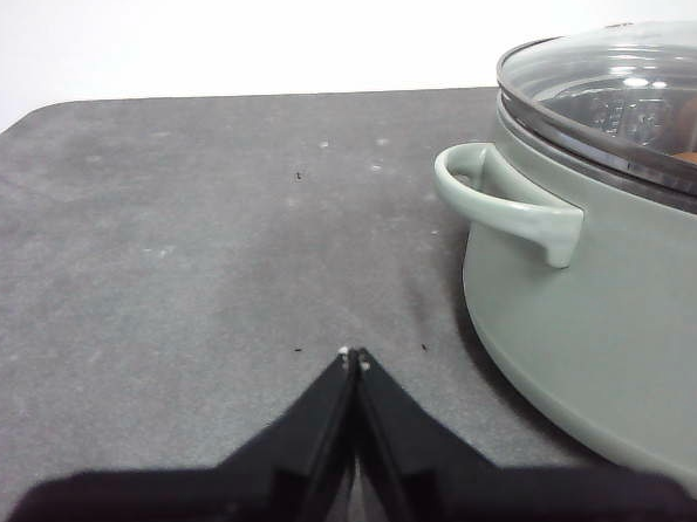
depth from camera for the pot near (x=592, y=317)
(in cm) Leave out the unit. 20.0
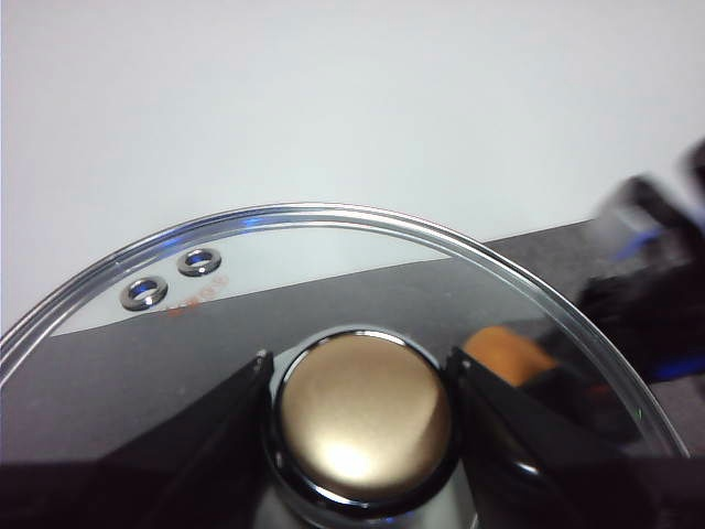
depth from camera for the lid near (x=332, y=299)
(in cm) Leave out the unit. 86.4
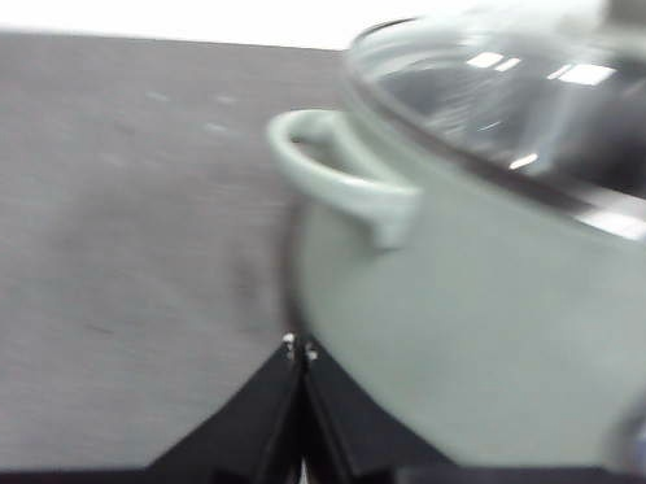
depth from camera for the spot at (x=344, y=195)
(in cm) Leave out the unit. 20.5
